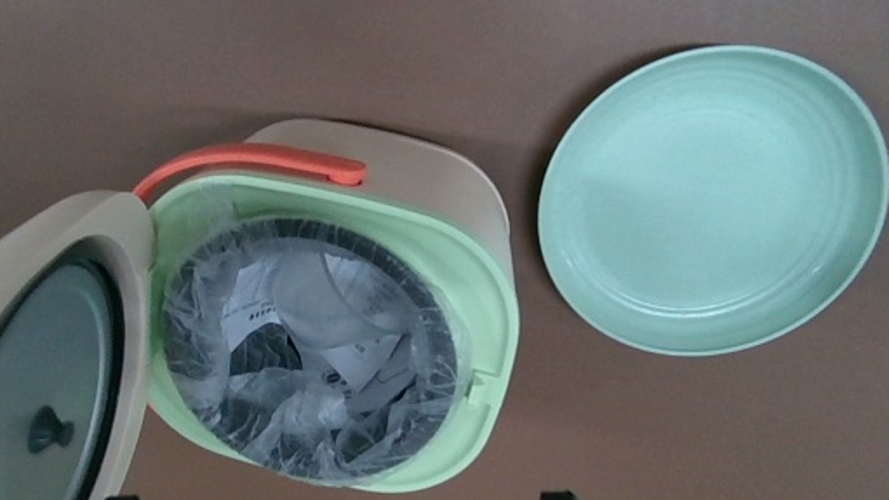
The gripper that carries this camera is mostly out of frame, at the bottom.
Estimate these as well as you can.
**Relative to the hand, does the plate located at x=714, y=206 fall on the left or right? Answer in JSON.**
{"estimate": "right"}

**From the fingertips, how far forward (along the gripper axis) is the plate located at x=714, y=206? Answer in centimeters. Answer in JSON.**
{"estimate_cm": 28.0}

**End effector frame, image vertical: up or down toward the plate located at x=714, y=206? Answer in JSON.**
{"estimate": "up"}

